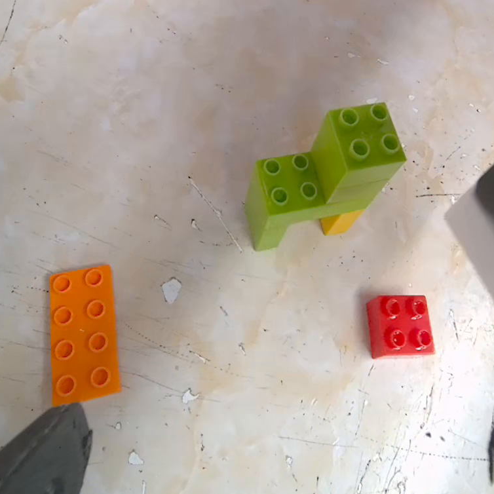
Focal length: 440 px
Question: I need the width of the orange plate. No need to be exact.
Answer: Probably around 33 millimetres.

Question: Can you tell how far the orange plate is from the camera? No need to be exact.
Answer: Maybe 241 millimetres.

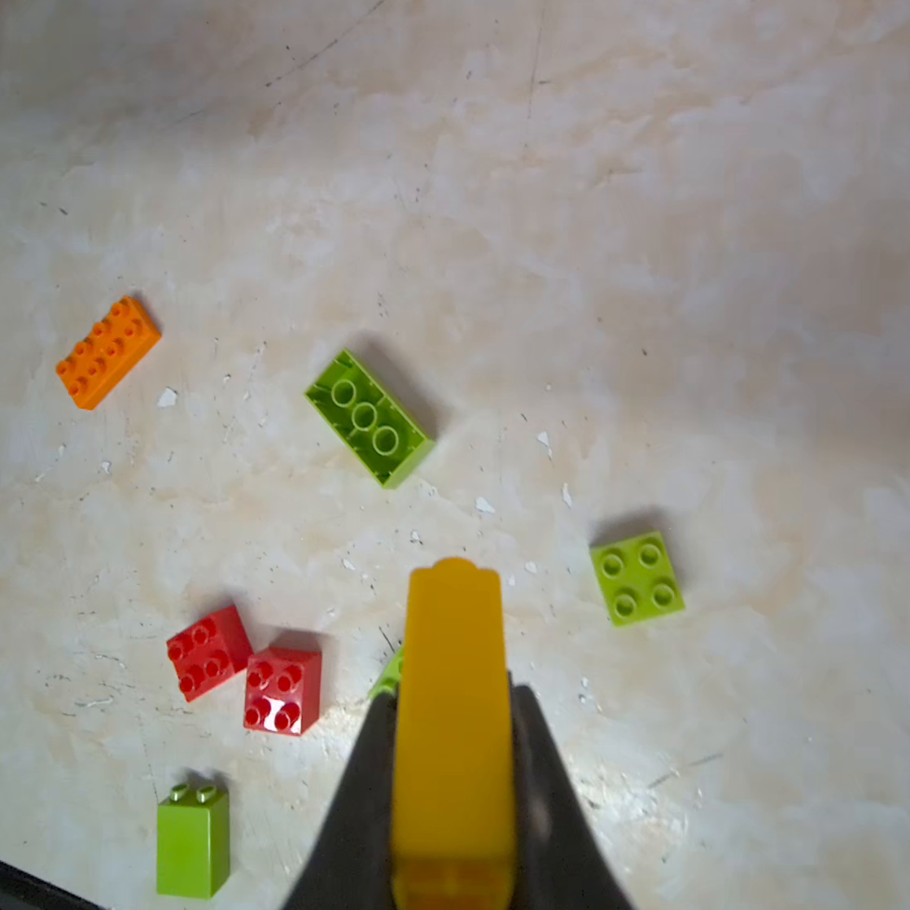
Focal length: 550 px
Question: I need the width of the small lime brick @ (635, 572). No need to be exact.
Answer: Probably around 31 millimetres.

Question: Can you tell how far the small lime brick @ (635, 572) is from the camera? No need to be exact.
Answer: Maybe 237 millimetres.

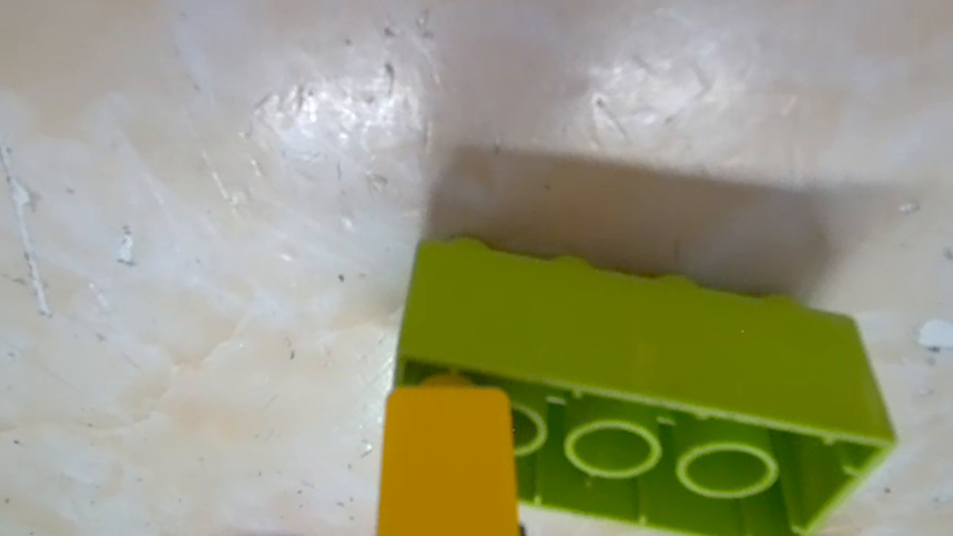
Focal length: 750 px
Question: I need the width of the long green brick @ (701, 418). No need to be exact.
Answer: Probably around 35 millimetres.

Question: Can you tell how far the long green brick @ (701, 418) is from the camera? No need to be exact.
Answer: Maybe 104 millimetres.

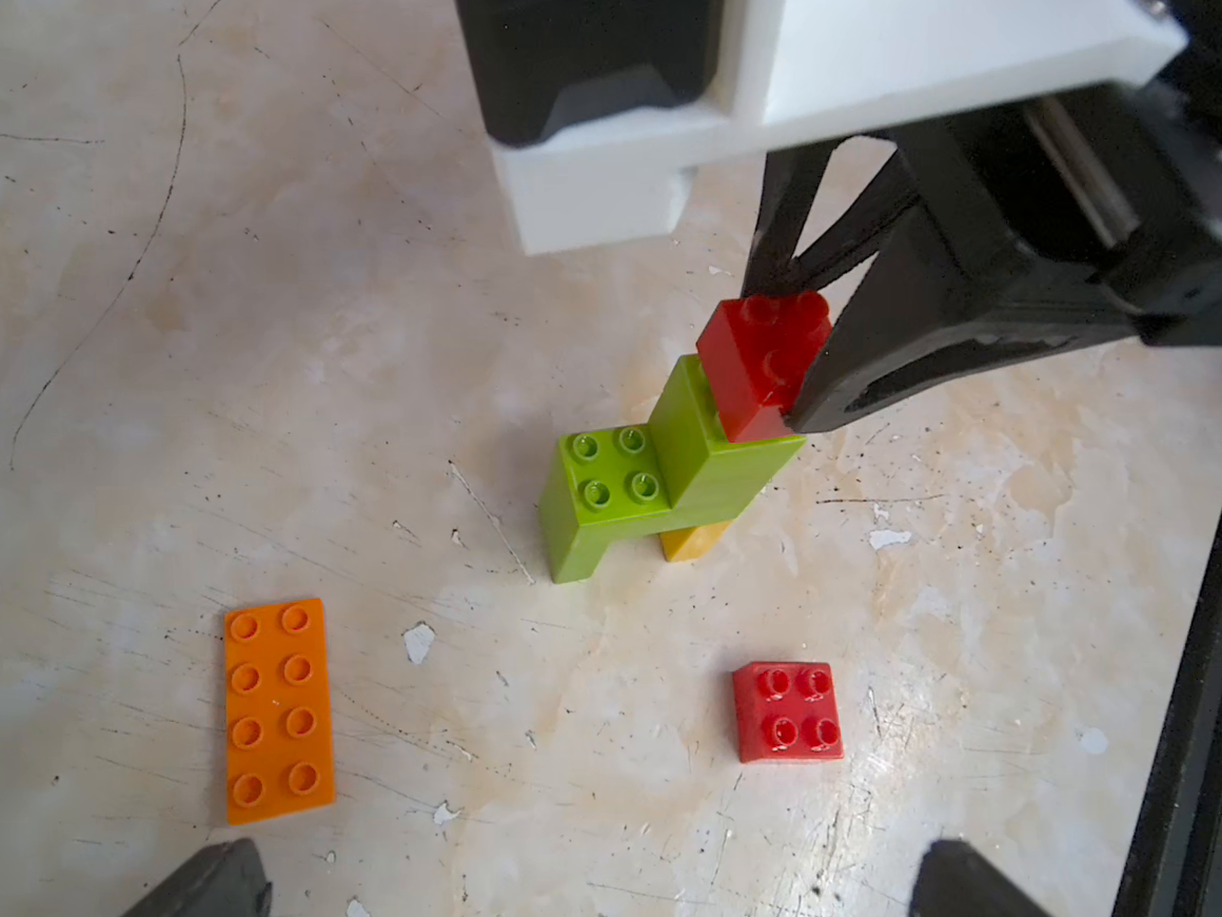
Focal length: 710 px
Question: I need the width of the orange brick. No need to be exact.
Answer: Probably around 33 millimetres.

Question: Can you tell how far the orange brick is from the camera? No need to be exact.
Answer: Maybe 239 millimetres.

